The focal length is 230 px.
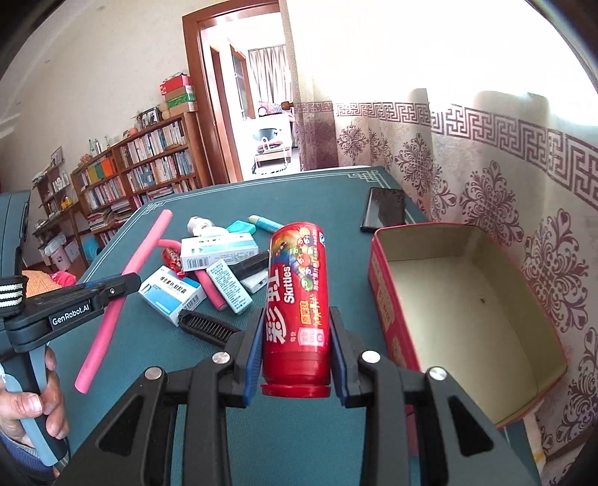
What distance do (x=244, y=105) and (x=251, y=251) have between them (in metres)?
4.70

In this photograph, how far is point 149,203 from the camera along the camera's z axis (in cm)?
66.6

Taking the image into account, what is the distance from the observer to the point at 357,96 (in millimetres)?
634

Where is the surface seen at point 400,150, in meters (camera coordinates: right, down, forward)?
(0.250, -0.251, 0.464)

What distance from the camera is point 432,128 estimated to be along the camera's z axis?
25.9 centimetres

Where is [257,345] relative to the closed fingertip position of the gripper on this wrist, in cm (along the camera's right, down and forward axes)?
(-1.7, 0.2, -3.7)

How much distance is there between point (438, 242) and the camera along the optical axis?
0.907 feet

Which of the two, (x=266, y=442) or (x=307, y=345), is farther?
(x=266, y=442)

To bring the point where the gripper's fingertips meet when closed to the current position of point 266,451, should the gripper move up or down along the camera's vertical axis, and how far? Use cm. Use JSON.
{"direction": "down", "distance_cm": 13.3}

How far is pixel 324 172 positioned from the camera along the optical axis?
60.4 centimetres

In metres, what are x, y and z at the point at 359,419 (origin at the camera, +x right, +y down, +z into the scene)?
(0.057, 0.144, 0.159)

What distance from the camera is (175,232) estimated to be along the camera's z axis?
0.47 metres

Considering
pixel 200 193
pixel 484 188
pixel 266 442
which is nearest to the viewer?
pixel 266 442

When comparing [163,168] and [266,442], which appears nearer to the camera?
[266,442]

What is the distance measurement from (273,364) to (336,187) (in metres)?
0.49

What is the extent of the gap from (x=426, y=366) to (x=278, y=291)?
0.590 ft

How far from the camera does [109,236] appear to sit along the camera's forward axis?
1936 mm

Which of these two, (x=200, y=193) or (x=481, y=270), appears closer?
(x=481, y=270)

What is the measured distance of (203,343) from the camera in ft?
0.81

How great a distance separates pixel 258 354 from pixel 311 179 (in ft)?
1.81

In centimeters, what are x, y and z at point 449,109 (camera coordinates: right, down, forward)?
(20.9, -19.8, 21.2)

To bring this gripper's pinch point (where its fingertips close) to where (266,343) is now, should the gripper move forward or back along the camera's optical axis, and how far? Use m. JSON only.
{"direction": "back", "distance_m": 0.030}

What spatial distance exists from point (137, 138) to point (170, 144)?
35.7 centimetres

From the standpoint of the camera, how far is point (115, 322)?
16.0cm

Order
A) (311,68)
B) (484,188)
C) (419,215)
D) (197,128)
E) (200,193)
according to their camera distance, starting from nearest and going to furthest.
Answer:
(484,188)
(419,215)
(200,193)
(311,68)
(197,128)

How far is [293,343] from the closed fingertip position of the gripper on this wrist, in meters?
0.04

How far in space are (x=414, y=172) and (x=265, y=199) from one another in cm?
36.2
